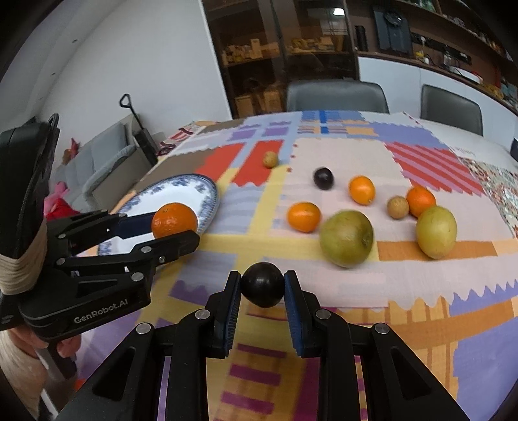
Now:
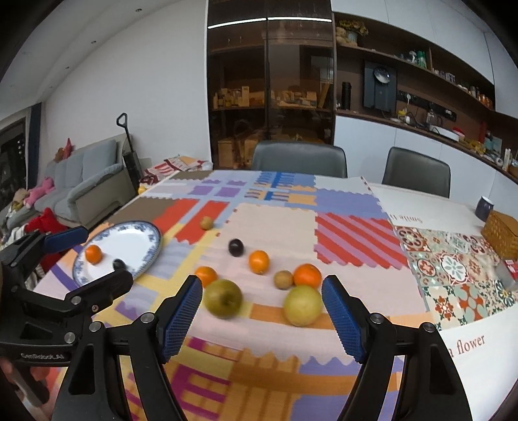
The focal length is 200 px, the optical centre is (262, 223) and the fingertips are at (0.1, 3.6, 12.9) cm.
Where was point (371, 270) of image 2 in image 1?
[462, 196]
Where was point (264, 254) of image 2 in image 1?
[368, 179]
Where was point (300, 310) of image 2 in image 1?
[445, 235]
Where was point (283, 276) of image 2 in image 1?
[402, 202]
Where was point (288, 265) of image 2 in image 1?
[390, 192]
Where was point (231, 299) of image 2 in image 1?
[365, 236]
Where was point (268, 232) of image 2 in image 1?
[347, 161]
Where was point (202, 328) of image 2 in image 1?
[327, 290]
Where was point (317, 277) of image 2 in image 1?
[432, 200]
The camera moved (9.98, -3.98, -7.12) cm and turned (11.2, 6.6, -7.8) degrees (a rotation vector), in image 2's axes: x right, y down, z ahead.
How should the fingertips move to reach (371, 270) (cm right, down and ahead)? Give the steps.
Match in image 1: (462, 196)
Lens distortion: too large to triangulate
Estimated depth ≈ 29.2 cm
Right of the camera ≈ 18.2 cm
Down from the camera ≈ 8.0 cm
From the fingertips = (right, down, depth) - fingertips = (18.2, 8.0, 29.2) - (0.1, 3.6, 12.9) = (18.1, 4.4, 16.3) cm
If I closed now, would that point be between the fingertips? no
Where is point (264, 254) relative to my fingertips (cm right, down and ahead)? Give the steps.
Match in image 1: (368, 179)
Lens distortion: too large to triangulate
Estimated depth ≈ 29.8 cm
Right of the camera = (x - centre x) * depth / focal length = (264 - 262) * 29.8 / 200 = 0.3 cm
Down from the camera = (y - centre y) * depth / focal length = (254 - 223) * 29.8 / 200 = 4.6 cm
From the fingertips = (right, down, depth) - fingertips = (0.3, 4.6, 29.8) - (0.1, 3.6, 12.9) = (0.2, 1.0, 16.9) cm
If I closed now, would that point be between the fingertips? no
